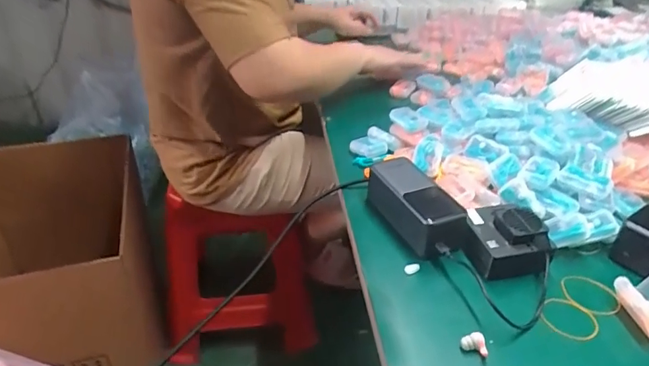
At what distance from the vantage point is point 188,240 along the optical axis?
1.495 meters

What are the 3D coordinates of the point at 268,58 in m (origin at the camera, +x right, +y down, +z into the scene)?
(-0.071, -0.158, 0.593)

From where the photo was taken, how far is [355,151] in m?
0.657

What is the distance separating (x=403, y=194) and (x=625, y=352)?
0.785 feet

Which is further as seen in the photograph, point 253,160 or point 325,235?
point 325,235

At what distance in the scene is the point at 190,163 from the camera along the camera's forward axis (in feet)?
2.952

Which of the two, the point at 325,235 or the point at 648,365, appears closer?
the point at 648,365

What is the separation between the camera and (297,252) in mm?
1132

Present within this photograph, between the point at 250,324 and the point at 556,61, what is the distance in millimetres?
880

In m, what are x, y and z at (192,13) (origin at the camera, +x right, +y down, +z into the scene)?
(-0.213, -0.272, 0.750)

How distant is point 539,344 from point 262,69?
47.2 cm

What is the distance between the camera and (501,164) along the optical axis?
1.831 feet

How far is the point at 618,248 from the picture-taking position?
47.7cm

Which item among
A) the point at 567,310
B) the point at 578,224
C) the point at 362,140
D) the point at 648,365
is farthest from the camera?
the point at 362,140

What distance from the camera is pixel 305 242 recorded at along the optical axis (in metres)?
1.117

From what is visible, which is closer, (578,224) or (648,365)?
(648,365)

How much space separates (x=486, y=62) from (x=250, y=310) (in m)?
0.776

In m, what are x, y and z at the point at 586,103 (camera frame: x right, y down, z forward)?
(0.371, -0.113, 0.661)

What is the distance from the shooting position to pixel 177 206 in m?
1.084

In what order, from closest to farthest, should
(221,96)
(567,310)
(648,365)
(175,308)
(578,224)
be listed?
(648,365) < (567,310) < (578,224) < (221,96) < (175,308)

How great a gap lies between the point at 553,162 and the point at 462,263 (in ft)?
0.638

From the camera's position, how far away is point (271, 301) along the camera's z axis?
45.63 inches

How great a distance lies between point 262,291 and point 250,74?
649mm
